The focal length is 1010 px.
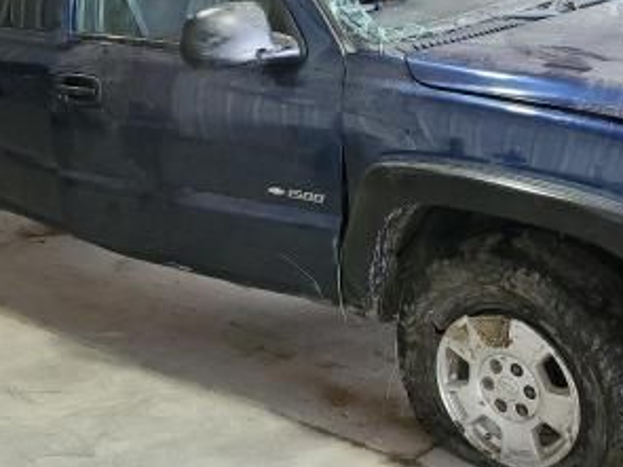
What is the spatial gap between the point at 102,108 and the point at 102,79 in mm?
95

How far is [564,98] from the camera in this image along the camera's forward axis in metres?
2.38

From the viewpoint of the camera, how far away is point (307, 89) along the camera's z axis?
9.11 feet

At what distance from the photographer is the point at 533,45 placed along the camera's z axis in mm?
2709

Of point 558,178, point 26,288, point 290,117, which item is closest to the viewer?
point 558,178

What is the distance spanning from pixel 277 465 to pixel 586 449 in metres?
0.89

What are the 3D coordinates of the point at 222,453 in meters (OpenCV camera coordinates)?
(-0.26, 0.64, 3.09)

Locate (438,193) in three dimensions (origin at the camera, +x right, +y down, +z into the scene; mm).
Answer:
(321, -102, 2556)

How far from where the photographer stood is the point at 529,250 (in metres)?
2.59

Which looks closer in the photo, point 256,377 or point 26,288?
point 256,377

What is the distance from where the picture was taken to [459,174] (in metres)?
2.49

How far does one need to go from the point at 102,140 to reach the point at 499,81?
1417 mm

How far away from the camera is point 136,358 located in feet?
12.3

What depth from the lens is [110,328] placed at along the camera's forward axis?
13.1 feet

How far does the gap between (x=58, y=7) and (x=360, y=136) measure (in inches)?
50.6

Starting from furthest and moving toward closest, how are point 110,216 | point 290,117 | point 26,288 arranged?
1. point 26,288
2. point 110,216
3. point 290,117

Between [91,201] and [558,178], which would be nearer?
[558,178]

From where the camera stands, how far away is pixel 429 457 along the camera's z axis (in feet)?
9.92

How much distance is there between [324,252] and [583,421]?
844 mm

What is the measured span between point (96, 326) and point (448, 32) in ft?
6.35

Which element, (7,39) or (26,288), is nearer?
(7,39)

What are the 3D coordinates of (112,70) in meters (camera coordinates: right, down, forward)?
(-0.63, -0.52, 3.21)

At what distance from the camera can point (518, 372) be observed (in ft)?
8.91
